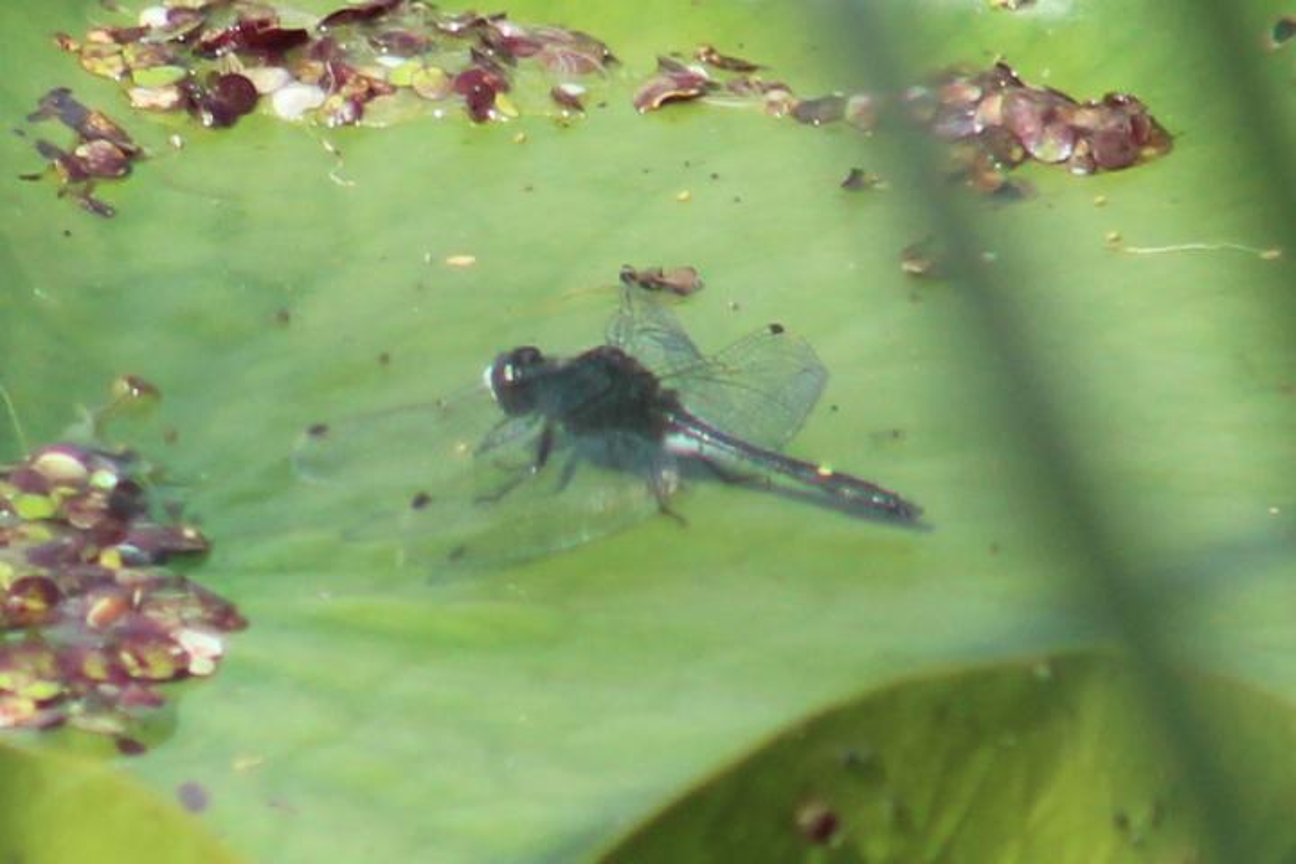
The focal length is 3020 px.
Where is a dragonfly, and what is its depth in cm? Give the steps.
Pixel: (584, 443)
Edges: (308, 481), (816, 400)
Size in pixels = sqrt((816 - 308)**2 + (481 - 400)**2) = 514 px
Real size ~ 3.6 cm
Distance = focal length * real size / size in pixels = 3020 * 3.6 / 514 = 21.2 cm
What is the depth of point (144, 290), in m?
0.216
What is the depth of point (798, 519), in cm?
19.8
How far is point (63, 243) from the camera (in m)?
0.219
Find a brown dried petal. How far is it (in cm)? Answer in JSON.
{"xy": [672, 85], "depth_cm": 23.8}
